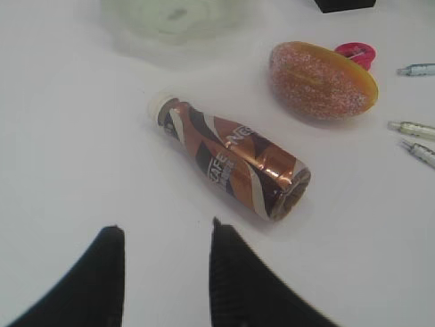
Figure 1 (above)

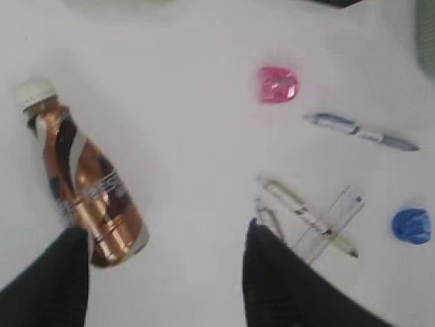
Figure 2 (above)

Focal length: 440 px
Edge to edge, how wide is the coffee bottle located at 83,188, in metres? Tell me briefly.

The estimated width of the coffee bottle located at 83,188 is 0.049 m.

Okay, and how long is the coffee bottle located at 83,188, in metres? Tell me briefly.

Lengthwise, the coffee bottle located at 83,188 comes in at around 0.163 m.

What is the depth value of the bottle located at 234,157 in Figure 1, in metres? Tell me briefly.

The bottle located at 234,157 in Figure 1 appears at a camera distance of 0.365 m.

